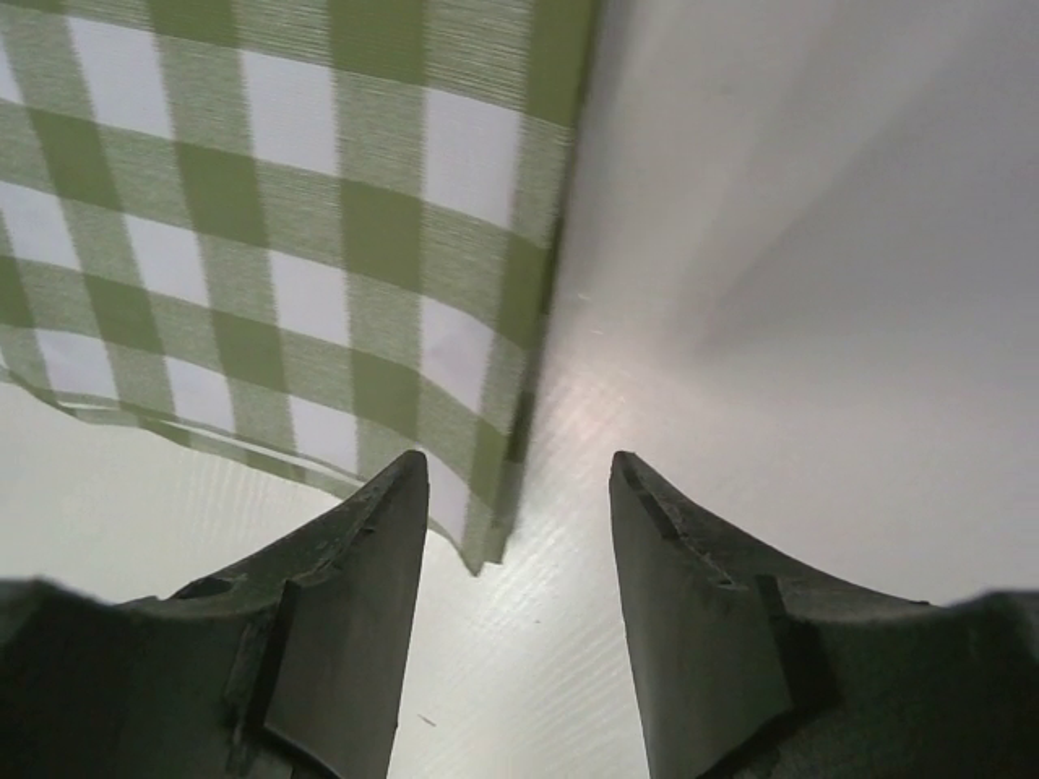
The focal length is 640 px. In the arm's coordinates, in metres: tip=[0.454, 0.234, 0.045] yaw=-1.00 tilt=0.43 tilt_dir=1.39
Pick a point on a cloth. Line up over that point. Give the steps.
Cloth: at (280, 211)
Spot straight below the gripper: (556, 382)
Gap right in the picture ≈ -0.079 m
Gap up in the picture ≈ 0.040 m
Picture right, in the arm's axes = (cos(yaw), sin(yaw)) = (cos(-1.00), sin(-1.00)) = (0.540, -0.841)
Picture up, in the arm's axes = (-sin(yaw), cos(yaw)) = (0.841, 0.540)
Move = gap right × picture right + gap up × picture up = -0.079 × (0.540, -0.841) + 0.040 × (0.841, 0.540) = (-0.009, 0.088) m
New position = tip + move = (0.454, 0.234) + (-0.009, 0.088) = (0.445, 0.322) m
Length of the move = √((-0.009)² + 0.088²) = 0.088 m
Lined up to begin with (within 0.02 m)? 0.088 ≥ 0.02, so no
